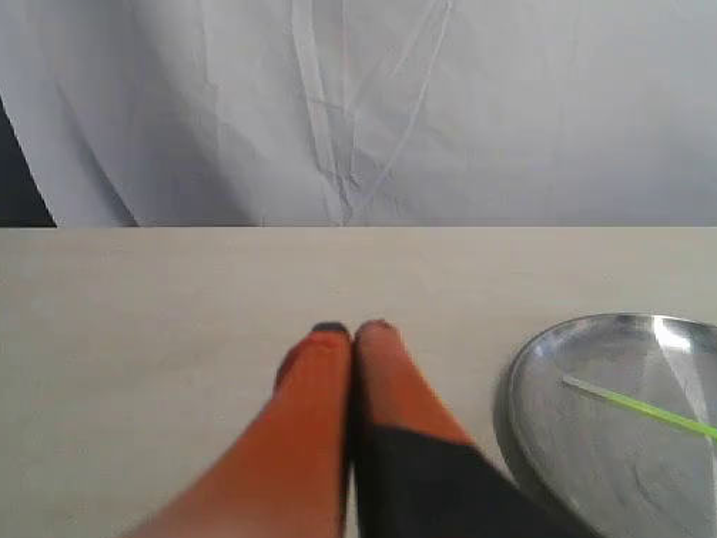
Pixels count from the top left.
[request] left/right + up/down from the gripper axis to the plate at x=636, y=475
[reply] Right by 169 mm and down by 237 mm.
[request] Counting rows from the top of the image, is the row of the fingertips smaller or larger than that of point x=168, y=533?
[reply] Smaller.
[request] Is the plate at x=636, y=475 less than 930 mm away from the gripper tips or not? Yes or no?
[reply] Yes.
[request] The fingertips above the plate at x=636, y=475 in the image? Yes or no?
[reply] Yes.
